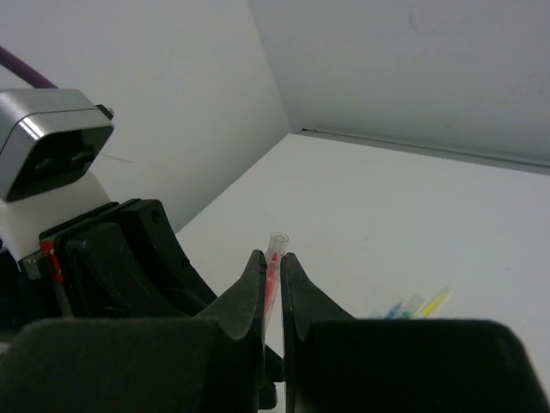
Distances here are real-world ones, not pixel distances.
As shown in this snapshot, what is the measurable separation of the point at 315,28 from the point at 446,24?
26.1 centimetres

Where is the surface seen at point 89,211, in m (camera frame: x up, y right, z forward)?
(-0.001, -0.098, 0.174)

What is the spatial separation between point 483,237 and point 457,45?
31.1cm

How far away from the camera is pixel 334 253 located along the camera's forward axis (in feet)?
1.653

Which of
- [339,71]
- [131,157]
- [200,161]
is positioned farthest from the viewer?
[200,161]

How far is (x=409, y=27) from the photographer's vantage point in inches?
22.22

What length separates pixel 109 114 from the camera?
0.168 meters

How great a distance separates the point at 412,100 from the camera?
0.644m

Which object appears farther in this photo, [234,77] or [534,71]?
[234,77]

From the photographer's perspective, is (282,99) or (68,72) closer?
(68,72)

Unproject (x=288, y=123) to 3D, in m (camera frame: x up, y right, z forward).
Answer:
(0.238, 0.025, 0.943)

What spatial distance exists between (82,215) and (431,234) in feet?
1.433

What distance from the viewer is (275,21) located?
0.742 meters

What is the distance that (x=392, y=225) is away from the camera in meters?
0.508

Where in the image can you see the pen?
(273,256)

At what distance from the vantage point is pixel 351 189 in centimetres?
59.9

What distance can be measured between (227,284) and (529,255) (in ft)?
1.341

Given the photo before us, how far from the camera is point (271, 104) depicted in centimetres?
88.4
